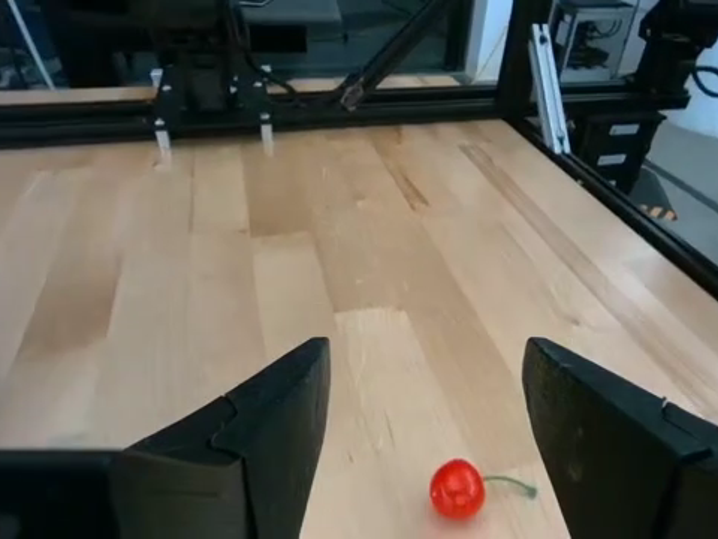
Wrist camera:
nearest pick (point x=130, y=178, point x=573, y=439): point x=573, y=439
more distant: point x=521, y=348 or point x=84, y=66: point x=84, y=66
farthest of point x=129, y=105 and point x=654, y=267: point x=129, y=105
